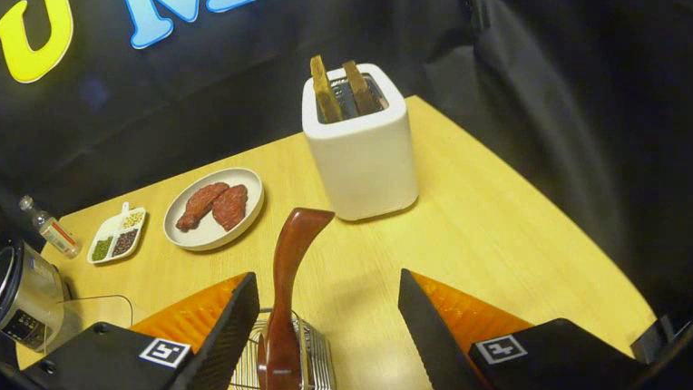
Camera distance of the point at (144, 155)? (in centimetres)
60.2 centimeters

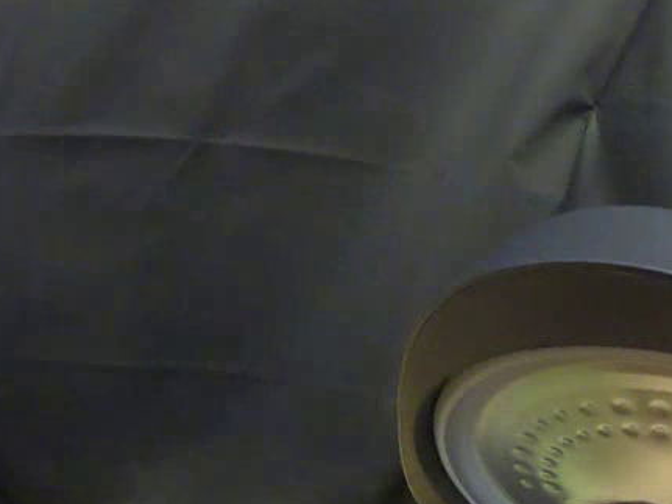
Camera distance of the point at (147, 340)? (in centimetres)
90.9 centimeters

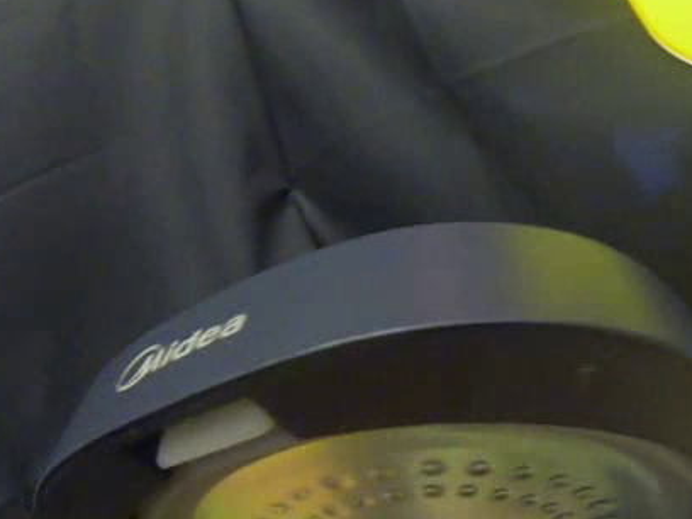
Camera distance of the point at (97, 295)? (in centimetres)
94.0 centimeters

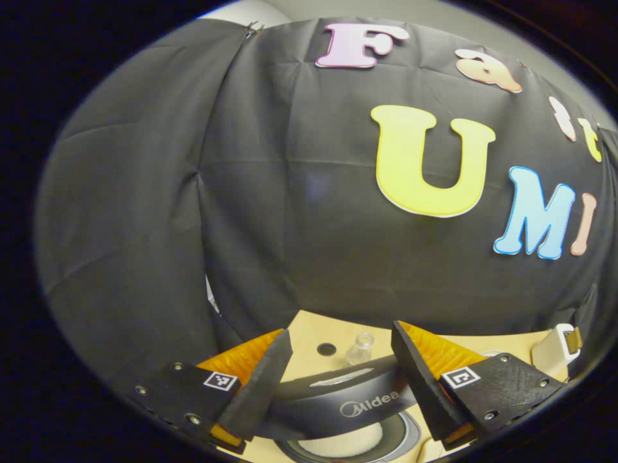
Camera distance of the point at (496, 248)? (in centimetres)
41.9 centimeters

